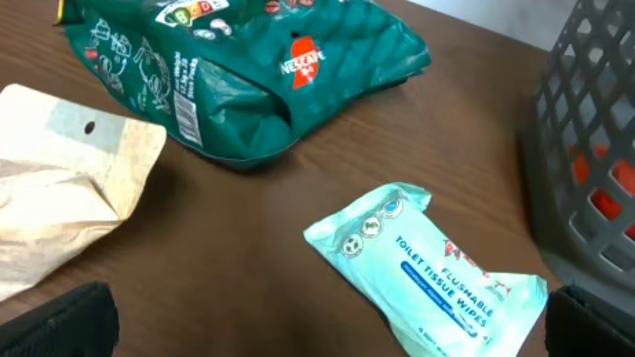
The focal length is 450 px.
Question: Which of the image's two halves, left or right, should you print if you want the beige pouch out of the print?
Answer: Right.

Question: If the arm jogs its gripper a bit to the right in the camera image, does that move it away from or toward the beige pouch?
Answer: Away from.

